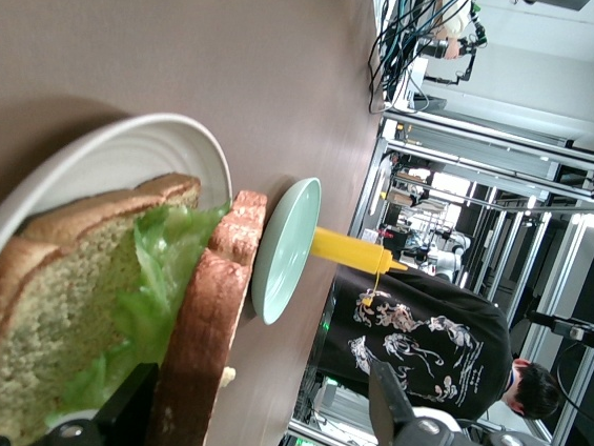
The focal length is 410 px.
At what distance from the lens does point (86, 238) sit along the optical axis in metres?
0.161

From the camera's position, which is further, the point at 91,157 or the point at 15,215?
the point at 91,157

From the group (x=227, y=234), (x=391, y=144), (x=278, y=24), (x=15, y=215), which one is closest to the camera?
(x=15, y=215)

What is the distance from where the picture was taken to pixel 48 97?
0.503 feet

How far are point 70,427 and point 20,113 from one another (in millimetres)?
109

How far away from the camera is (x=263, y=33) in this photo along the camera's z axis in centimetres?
31.5

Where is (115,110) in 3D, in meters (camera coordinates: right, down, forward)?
(-0.085, -0.053, 0.189)

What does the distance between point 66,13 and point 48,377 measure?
0.142m

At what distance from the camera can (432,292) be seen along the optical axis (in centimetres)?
138.2

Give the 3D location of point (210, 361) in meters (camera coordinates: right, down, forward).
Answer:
(-0.028, 0.045, 0.132)

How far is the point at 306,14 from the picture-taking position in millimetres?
395

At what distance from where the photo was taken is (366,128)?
1107mm

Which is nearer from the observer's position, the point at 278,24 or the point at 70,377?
the point at 70,377

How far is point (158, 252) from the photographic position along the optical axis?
20.1cm

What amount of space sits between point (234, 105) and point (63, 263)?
0.191 meters

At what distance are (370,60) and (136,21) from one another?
69.1cm

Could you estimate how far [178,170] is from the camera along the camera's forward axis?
235mm
